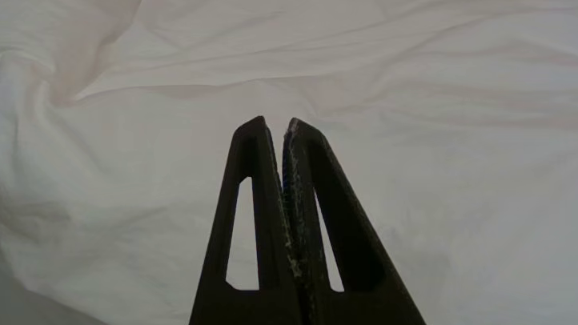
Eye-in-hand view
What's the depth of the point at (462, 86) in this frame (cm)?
46.6 cm, roughly.
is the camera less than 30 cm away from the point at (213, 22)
no
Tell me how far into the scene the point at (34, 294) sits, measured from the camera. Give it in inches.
Around 13.4 in.
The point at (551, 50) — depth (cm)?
The point at (551, 50) sits about 50.6 cm away.
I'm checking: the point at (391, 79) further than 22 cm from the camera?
yes
